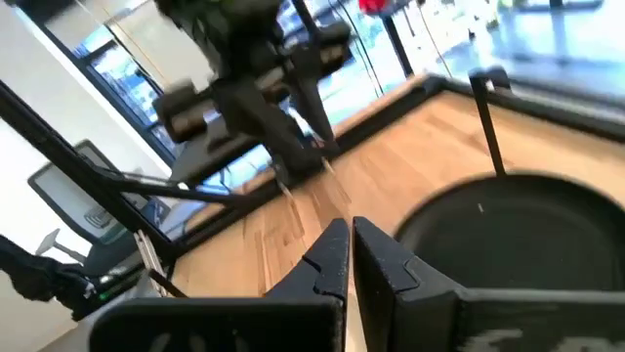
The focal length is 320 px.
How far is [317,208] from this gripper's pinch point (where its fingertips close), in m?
0.49

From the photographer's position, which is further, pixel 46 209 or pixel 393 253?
pixel 46 209

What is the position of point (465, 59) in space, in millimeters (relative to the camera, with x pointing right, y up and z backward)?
(1291, 1036, -2773)

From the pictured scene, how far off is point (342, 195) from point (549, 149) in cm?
32.4

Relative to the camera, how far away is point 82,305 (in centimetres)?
72.0

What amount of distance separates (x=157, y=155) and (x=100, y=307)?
3.01 meters

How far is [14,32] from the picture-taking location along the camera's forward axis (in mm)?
2724

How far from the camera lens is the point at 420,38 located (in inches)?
123.47

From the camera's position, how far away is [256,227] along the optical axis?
2.154 feet

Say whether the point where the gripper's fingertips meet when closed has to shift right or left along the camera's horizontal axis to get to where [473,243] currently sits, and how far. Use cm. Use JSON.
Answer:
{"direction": "right", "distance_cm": 13.8}

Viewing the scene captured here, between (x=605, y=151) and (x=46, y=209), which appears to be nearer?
(x=605, y=151)

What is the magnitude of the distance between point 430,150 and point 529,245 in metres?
0.31

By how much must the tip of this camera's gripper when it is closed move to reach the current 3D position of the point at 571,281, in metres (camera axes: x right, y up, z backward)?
(0.179, -0.060, -0.125)

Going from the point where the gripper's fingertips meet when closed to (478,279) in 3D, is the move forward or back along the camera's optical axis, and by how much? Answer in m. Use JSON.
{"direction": "forward", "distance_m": 0.166}

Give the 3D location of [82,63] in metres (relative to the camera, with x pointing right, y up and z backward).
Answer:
(-2.296, 1.098, -3.025)

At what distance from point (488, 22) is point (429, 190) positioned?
335.4 cm

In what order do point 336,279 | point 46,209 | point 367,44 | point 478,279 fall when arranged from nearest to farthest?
point 336,279, point 478,279, point 46,209, point 367,44

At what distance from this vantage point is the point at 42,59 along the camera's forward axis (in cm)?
283.4

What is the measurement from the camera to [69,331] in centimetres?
259.0

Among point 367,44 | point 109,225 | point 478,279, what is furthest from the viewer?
point 367,44

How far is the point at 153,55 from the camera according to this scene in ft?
9.38

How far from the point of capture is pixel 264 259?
560 millimetres

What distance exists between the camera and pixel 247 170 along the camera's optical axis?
0.91 meters

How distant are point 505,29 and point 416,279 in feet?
11.31

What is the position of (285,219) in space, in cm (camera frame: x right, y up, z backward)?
(-6.6, -8.5, -62.3)

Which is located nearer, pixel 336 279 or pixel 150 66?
pixel 336 279

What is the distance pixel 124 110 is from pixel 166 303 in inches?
151.11
